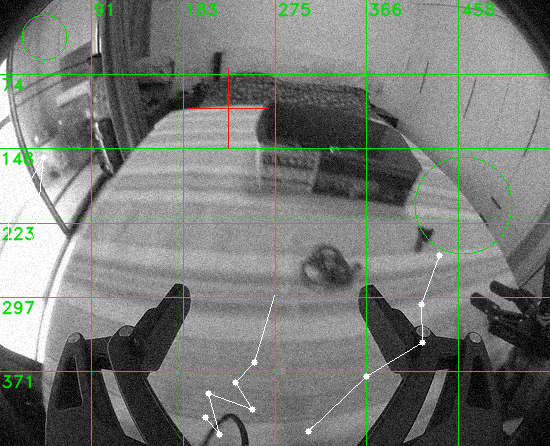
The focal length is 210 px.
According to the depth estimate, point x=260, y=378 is 160 mm from the camera.
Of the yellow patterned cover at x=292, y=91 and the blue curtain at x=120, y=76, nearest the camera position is the blue curtain.
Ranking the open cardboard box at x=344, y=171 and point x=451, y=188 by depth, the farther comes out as point x=451, y=188.
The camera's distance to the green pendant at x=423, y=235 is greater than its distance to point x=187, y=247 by 46 mm.
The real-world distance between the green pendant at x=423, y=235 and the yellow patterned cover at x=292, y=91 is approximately 2051 mm.
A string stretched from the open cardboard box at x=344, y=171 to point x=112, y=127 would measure 1796 mm.
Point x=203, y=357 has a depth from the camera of 167 mm.
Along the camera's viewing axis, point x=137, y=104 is 1323 mm out.
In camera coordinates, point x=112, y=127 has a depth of 1197 mm.
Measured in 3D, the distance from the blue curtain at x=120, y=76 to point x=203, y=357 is 1872 mm.
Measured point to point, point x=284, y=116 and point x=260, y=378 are 471 mm apart.
